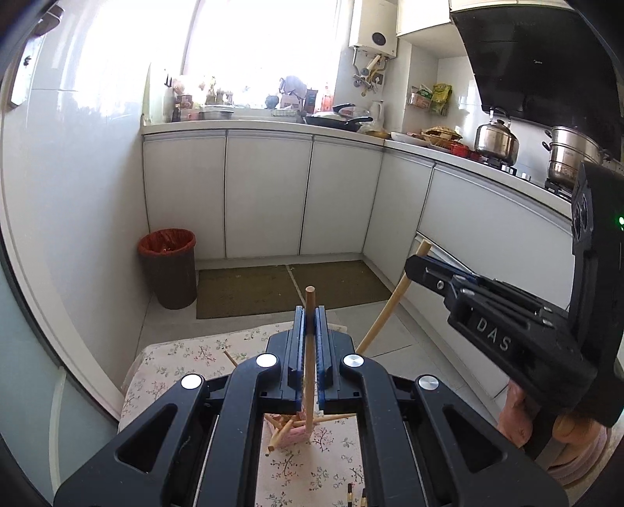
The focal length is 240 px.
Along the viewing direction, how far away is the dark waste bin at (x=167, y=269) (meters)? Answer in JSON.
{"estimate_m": 0.831}
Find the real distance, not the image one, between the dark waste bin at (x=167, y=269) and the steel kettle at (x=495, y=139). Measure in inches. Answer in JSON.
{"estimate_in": 58.2}
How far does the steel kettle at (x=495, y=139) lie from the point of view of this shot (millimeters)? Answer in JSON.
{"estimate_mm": 717}
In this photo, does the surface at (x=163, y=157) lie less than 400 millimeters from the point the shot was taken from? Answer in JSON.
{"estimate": false}
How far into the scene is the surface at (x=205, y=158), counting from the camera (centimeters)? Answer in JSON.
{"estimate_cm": 93.0}
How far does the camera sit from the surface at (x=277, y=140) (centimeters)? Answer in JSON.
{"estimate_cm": 99.3}
